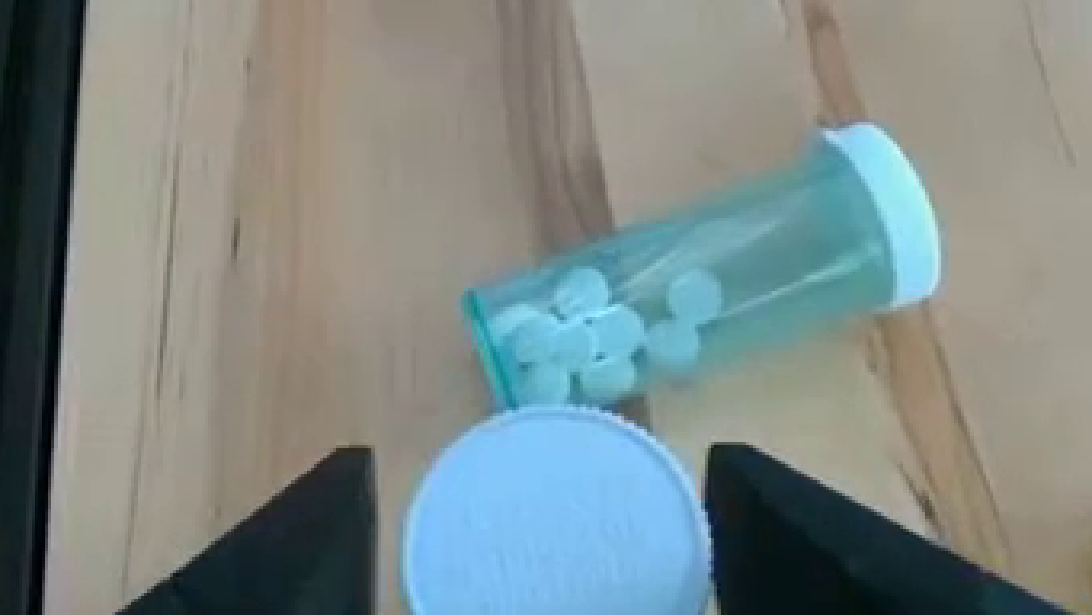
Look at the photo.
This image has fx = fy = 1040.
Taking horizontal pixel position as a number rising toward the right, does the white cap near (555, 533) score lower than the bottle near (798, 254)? yes
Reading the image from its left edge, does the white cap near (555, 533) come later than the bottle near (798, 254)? no
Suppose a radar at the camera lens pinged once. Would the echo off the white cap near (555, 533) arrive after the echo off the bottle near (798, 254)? no
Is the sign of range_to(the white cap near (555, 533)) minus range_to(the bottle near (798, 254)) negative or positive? negative
